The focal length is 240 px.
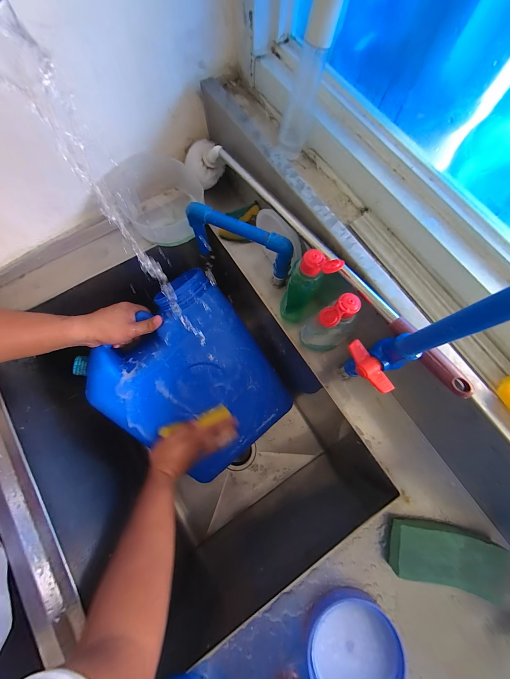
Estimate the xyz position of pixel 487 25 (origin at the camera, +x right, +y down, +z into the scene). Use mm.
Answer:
(404, -547, 424)

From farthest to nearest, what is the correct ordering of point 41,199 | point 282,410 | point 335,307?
point 282,410 > point 41,199 > point 335,307

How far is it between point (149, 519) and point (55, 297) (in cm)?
42.1

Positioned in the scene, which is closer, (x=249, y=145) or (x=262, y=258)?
(x=249, y=145)

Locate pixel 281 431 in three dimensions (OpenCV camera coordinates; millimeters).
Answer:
(82, 290, 765)

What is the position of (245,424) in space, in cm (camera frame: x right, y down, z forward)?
(-2.3, 20.5, 58.8)

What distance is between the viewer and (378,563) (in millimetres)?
352

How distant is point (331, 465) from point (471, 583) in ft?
1.283

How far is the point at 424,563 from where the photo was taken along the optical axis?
33.1 centimetres

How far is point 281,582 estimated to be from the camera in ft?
1.165

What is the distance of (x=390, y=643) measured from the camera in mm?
312

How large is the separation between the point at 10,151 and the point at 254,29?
399mm

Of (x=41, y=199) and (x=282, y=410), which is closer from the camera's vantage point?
(x=41, y=199)

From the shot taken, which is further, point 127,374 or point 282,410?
point 282,410

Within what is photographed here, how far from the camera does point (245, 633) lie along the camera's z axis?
329 mm

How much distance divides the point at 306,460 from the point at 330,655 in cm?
42.2

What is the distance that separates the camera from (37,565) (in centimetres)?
33.8

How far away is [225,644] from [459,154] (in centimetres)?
76.2

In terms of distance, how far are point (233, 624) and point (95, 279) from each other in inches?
23.63

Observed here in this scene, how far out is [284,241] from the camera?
0.358 metres

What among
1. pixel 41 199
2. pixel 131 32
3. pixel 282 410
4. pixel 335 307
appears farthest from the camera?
pixel 282 410

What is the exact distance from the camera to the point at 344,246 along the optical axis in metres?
0.312

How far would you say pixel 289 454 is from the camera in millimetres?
740
